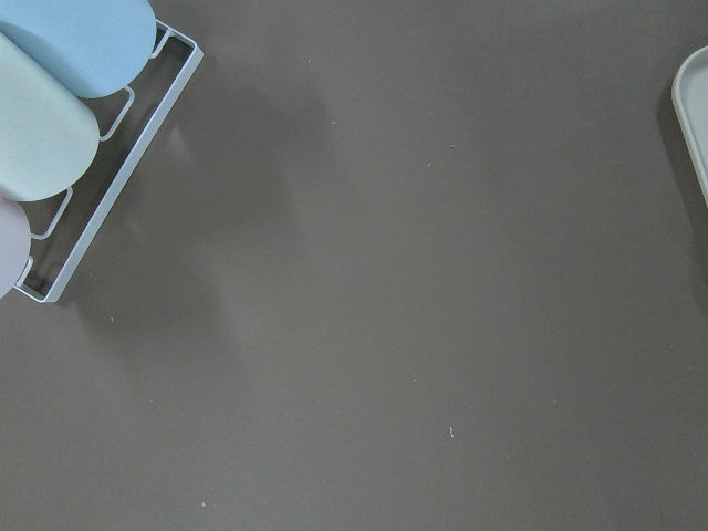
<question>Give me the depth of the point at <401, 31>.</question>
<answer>0.387 meters</answer>
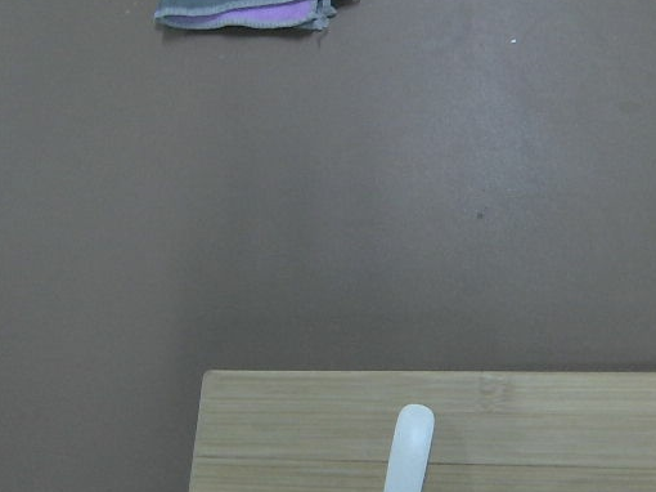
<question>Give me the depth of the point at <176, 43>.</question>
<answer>0.406 meters</answer>
